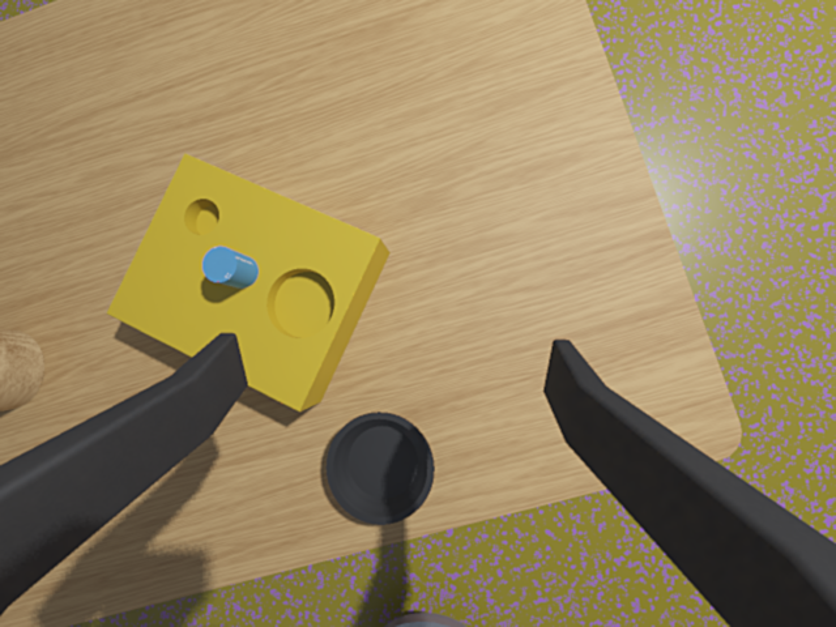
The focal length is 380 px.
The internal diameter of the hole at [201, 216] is 2.1cm.
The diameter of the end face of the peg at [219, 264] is 1.8cm.
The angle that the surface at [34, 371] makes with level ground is 90°.
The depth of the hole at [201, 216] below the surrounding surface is 1.0cm.
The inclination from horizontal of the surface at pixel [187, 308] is 0°.
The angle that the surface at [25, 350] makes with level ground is 90°.
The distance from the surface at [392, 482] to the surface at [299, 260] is 13.9cm.
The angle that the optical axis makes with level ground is 83°.
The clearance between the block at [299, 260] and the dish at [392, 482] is 2.1cm.
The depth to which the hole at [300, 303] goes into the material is 0.9cm.
